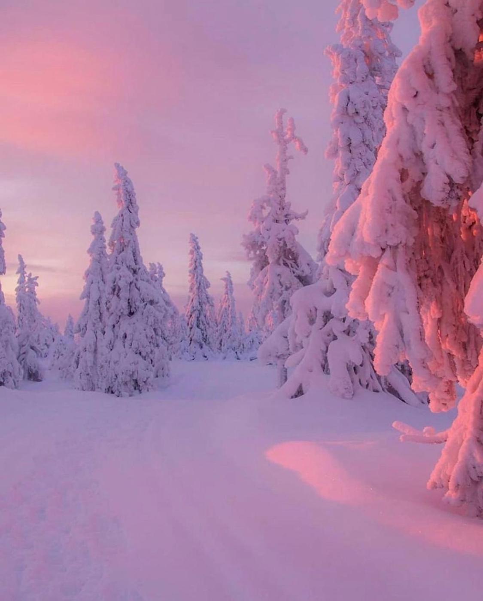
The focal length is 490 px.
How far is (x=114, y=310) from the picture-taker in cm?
3017

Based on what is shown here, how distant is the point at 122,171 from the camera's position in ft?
101

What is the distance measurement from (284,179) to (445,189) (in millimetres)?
18265

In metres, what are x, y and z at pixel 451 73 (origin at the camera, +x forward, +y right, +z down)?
(5.11, 2.21, -2.38)

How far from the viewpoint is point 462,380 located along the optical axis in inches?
234

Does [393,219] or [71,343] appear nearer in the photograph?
[393,219]

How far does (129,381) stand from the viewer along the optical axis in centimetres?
3027

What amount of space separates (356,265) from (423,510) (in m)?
2.70

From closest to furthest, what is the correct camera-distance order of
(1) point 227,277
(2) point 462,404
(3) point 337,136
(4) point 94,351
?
(2) point 462,404
(3) point 337,136
(4) point 94,351
(1) point 227,277

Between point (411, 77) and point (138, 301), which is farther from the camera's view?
point (138, 301)

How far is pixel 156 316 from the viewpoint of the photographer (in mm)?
30812

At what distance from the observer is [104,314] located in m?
30.7

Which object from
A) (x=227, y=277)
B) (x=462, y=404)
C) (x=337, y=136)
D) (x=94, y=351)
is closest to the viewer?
(x=462, y=404)

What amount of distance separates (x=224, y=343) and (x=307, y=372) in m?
48.4

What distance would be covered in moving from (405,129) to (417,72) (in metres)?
0.58

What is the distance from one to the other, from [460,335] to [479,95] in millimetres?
2745

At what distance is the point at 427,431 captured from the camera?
20.1 ft

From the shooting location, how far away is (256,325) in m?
25.4

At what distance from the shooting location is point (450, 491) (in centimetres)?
452

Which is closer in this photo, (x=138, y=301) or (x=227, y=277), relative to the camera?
(x=138, y=301)

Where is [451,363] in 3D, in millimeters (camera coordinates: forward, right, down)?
(5871, 2534, 754)

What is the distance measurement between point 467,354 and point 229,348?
59.8m

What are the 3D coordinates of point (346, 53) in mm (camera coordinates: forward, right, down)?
(15555, 3350, -7901)
